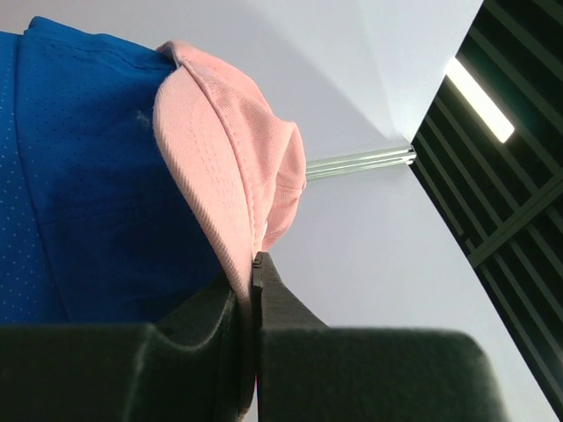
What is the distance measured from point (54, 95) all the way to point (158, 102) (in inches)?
2.47

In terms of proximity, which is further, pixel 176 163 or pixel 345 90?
pixel 345 90

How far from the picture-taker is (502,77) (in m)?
1.939

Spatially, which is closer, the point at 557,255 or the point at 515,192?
the point at 557,255

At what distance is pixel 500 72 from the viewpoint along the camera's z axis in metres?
1.947

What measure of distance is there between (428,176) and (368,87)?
2.145 m

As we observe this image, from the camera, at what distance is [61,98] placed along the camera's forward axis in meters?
0.156

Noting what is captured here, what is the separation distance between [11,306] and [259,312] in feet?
0.323

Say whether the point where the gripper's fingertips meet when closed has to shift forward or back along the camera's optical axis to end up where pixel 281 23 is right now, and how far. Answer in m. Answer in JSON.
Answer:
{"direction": "forward", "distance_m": 0.390}

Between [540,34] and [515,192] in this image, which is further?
[515,192]

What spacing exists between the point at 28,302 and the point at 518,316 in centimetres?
250.5

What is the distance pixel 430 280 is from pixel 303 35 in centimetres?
48.4

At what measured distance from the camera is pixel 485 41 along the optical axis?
1.987 m

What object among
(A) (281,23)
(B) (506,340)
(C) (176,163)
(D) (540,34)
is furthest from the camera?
(D) (540,34)

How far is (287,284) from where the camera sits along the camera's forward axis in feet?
2.251

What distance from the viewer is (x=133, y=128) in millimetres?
168

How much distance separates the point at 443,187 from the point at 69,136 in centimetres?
265.2

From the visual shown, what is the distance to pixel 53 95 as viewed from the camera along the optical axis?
0.508 feet

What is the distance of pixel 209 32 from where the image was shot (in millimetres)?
516

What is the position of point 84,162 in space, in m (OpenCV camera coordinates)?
(-0.083, -0.020, 0.155)

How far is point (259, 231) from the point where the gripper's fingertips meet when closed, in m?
0.013

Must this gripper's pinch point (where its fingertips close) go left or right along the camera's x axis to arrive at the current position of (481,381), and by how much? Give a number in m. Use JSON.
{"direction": "right", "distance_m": 0.028}

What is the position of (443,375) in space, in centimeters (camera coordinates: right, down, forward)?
(1.3, 1.4, 3.2)

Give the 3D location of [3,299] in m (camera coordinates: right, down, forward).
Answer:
(-0.095, 0.030, 0.125)

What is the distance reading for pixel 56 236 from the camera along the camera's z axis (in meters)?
0.146

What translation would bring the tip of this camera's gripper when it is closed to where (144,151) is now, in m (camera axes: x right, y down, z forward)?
(-0.049, -0.045, 0.017)

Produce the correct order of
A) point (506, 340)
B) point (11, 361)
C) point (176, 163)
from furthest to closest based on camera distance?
point (506, 340) > point (176, 163) > point (11, 361)
